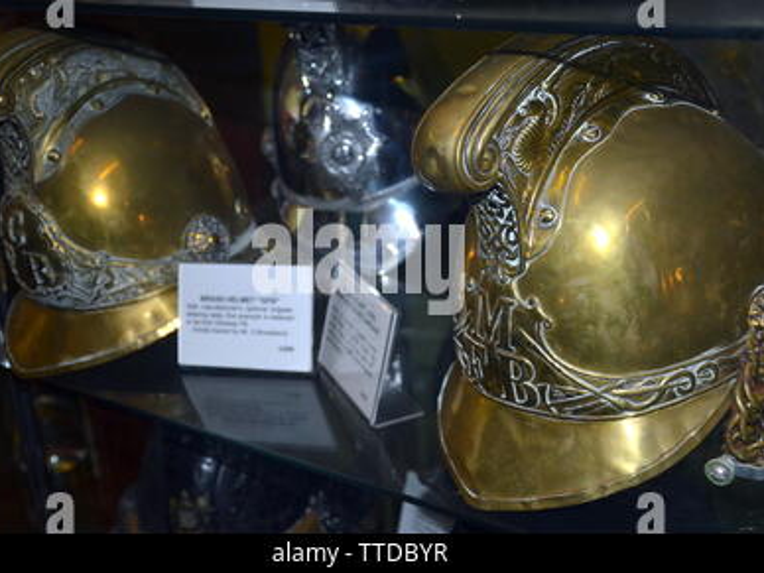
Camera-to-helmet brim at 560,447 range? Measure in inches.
36.5
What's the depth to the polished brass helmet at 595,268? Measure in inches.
35.2
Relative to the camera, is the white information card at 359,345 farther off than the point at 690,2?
Yes
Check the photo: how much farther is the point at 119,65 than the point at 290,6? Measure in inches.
8.7
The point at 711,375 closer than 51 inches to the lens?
Yes
